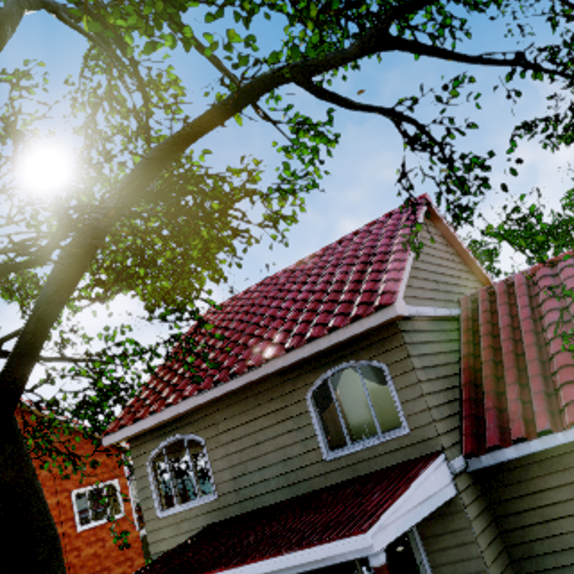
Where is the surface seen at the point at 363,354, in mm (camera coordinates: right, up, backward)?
(1553, -1312, -11322)

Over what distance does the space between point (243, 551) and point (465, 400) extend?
5094 millimetres

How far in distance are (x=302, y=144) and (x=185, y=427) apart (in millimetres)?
7134

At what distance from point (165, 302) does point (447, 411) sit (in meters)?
5.90

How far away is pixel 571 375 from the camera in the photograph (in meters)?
10.1

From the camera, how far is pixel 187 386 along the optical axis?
46.0ft

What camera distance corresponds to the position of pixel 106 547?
22569 millimetres

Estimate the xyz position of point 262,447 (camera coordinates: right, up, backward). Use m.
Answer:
(-0.44, -3.40, -12.66)

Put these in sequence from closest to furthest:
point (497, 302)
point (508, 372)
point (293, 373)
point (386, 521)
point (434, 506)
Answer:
point (386, 521), point (434, 506), point (508, 372), point (293, 373), point (497, 302)

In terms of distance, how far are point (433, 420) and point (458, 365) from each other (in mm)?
2489

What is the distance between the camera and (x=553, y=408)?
10074 mm

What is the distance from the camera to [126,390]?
37.3 meters

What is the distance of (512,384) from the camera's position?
10946 mm

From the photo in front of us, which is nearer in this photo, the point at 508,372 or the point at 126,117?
the point at 126,117

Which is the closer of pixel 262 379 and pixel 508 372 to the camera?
pixel 508 372

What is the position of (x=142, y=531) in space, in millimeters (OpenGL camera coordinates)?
(-5493, -9548, -24028)

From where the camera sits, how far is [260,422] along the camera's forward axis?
12733 millimetres

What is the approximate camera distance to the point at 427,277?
43.5 feet

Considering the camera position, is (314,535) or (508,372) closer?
(314,535)

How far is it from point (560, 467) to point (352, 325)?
4.51 metres

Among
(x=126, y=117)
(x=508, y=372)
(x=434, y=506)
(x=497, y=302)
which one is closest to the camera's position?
(x=434, y=506)

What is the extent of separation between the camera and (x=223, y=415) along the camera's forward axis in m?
13.4

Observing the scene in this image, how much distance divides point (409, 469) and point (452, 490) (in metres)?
0.86
